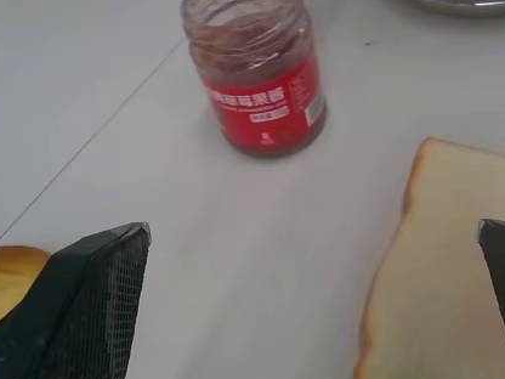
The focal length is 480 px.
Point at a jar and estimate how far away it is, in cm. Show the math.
Pixel: (257, 58)
Edge pixels: (200, 78), (313, 41)
Size in pixels = √((313 - 200)² + (78 - 41)²) = 119 px
Actual size ≈ 5.3 cm
Depth = focal length · actual size / size in pixels = 480 · 5.3 / 119 = 21.4 cm
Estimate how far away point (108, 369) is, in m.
0.076
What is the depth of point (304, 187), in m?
0.235
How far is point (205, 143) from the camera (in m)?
0.267
